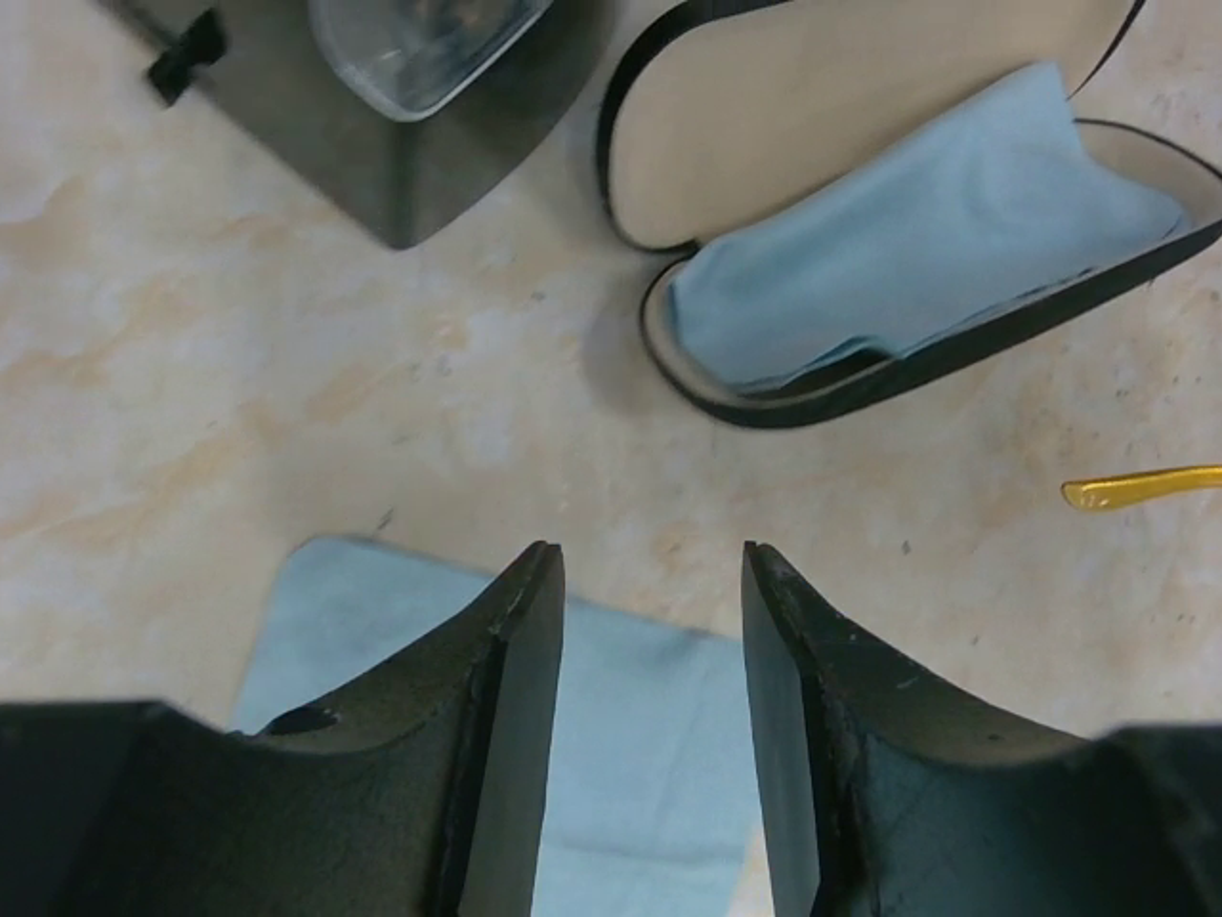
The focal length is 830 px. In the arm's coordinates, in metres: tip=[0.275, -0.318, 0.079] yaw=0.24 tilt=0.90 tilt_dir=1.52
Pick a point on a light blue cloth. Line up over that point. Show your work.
Light blue cloth: at (984, 214)
Going straight down, the gripper lands at: (567, 530)
Gap right in the picture: about 0.097 m
Gap up in the picture: about 0.079 m
Picture right, in the arm's axes = (cos(yaw), sin(yaw)) = (cos(0.24), sin(0.24)) = (0.971, 0.238)
Picture up, in the arm's axes = (-sin(yaw), cos(yaw)) = (-0.238, 0.971)
Move = gap right * picture right + gap up * picture up = 0.097 * (0.971, 0.238) + 0.079 * (-0.238, 0.971) = (0.075, 0.100) m
Goal = tip + move = (0.275, -0.318) + (0.075, 0.100) = (0.350, -0.218) m
Distance to move = sqrt(0.075^2 + 0.100^2) = 0.125 m
Lined up before moving (within 0.02 m)? 0.125 >= 0.02, so no
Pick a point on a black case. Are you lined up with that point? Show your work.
Black case: at (892, 56)
Going straight down, the gripper lands at: (567, 530)
Gap right in the picture: about 0.064 m
Gap up in the picture: about 0.110 m
Picture right, in the arm's axes = (cos(yaw), sin(yaw)) = (cos(0.24), sin(0.24)) = (0.971, 0.238)
Picture up, in the arm's axes = (-sin(yaw), cos(yaw)) = (-0.238, 0.971)
Move = gap right * picture right + gap up * picture up = 0.064 * (0.971, 0.238) + 0.110 * (-0.238, 0.971) = (0.036, 0.122) m
Goal = tip + move = (0.275, -0.318) + (0.036, 0.122) = (0.311, -0.196) m
Distance to move = sqrt(0.036^2 + 0.122^2) = 0.127 m
Lined up (within 0.02 m)? 0.127 >= 0.02, so no
